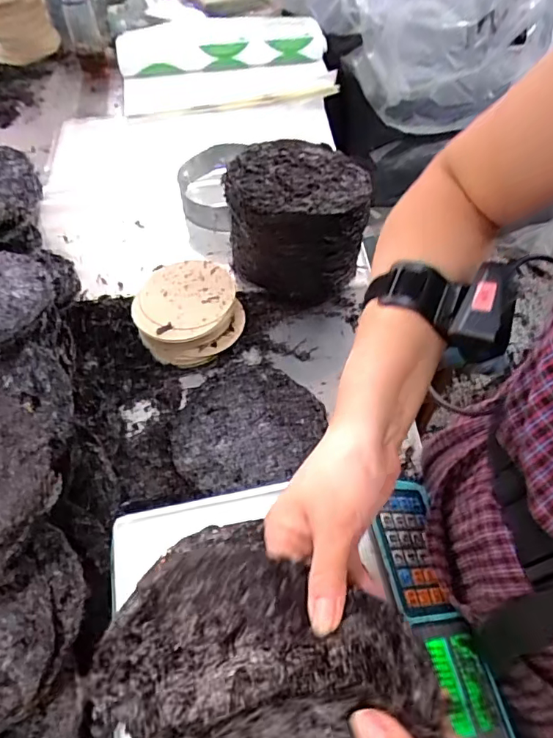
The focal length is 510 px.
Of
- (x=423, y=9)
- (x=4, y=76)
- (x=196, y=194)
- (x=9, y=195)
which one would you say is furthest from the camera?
(x=423, y=9)

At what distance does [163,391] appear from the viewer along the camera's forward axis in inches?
29.74

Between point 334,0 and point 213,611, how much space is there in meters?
1.601

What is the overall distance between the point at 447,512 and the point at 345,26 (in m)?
1.510

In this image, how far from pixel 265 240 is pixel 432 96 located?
1149mm

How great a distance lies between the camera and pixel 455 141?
0.374 m

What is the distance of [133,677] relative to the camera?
22.6cm

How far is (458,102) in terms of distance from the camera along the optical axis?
5.256 ft

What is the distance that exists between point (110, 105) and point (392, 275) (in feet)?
3.648

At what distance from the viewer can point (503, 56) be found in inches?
57.73

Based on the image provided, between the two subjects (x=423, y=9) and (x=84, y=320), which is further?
(x=423, y=9)

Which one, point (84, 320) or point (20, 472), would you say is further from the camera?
point (84, 320)

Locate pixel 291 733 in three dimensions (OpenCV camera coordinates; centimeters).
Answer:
(0.7, 18.1, 25.5)

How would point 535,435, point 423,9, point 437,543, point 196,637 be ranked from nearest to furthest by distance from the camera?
point 196,637 → point 535,435 → point 437,543 → point 423,9

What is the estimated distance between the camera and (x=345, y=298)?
0.857m

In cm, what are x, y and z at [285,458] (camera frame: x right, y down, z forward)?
(1.2, 11.6, 66.7)

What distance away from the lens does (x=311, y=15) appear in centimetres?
138.2

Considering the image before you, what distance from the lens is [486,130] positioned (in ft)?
1.159

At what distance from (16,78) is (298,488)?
1406mm

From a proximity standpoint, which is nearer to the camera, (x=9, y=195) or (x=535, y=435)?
(x=535, y=435)

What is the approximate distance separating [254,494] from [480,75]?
4.916 feet

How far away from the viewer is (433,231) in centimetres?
37.3

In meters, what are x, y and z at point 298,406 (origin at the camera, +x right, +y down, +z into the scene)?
(0.030, 0.051, 0.714)
